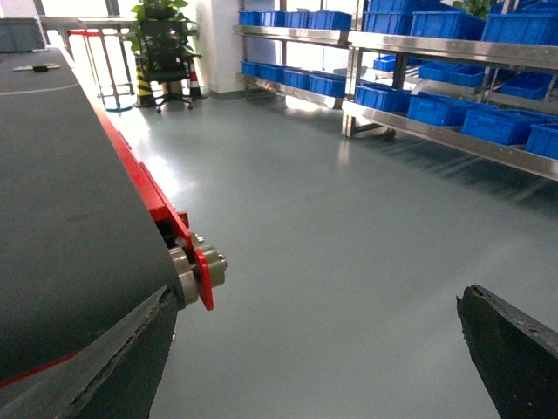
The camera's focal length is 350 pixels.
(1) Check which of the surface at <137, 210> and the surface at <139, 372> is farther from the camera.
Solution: The surface at <137, 210> is further.
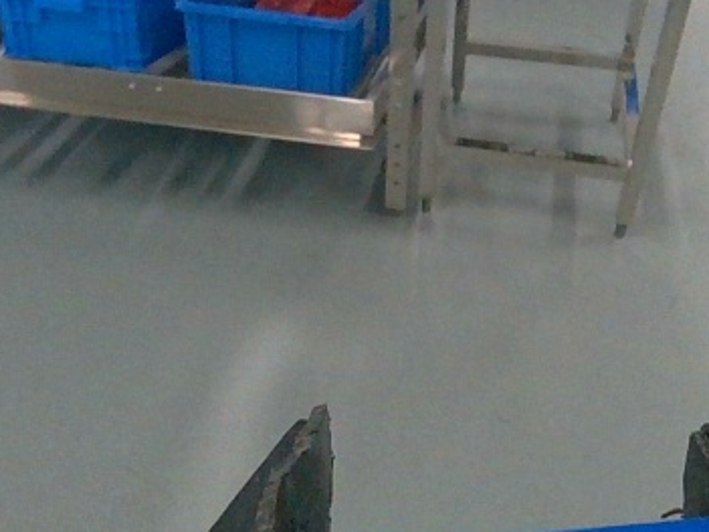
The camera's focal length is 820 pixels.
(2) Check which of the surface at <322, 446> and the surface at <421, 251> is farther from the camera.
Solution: The surface at <421, 251> is further.
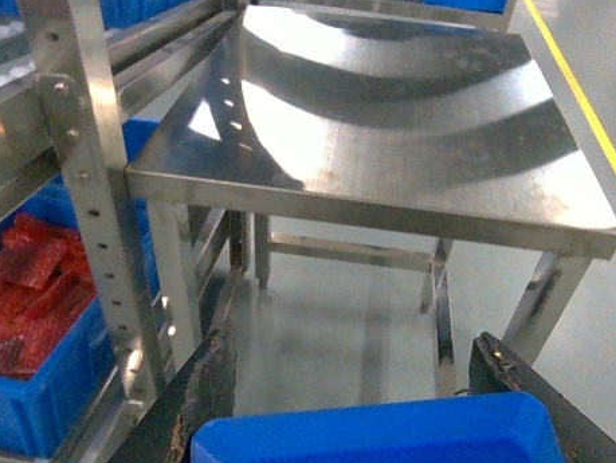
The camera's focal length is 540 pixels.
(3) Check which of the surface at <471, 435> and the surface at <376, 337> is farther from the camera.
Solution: The surface at <376, 337> is further.
